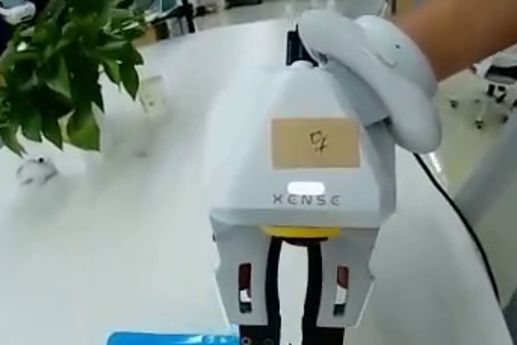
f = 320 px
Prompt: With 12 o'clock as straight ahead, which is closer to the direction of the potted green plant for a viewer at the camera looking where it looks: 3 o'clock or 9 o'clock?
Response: 9 o'clock.

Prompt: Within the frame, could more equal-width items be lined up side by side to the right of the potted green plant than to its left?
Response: Yes.

